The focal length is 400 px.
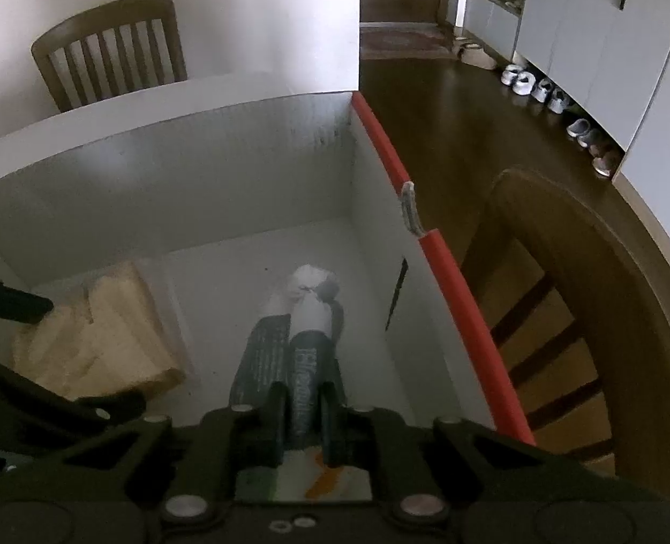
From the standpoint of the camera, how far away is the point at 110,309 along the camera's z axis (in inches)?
7.99

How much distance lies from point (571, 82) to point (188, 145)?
2.03 meters

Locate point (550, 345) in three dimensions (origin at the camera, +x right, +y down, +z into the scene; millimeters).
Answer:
(205, 66, 334)

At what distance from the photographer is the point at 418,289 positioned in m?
0.16

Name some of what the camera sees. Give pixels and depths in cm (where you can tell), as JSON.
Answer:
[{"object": "packet", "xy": [299, 339]}, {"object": "wooden chair", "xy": [111, 50], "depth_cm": 87.3}, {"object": "bread", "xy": [100, 345], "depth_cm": 18.9}]

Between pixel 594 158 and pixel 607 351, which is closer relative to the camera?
pixel 607 351

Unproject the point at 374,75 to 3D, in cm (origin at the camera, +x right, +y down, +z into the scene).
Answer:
(22.3, -106.0, 196.2)

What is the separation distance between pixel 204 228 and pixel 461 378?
0.21 metres

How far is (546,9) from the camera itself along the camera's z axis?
4.916 feet

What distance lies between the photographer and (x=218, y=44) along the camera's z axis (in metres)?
0.98

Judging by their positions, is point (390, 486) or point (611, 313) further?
point (611, 313)

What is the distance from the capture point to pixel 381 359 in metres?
0.23

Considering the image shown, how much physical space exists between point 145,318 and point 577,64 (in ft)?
6.78

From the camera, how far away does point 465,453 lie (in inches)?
2.84

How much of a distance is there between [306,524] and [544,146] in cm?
198.1

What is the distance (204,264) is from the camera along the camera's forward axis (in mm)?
270

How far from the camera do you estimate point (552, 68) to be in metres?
1.65
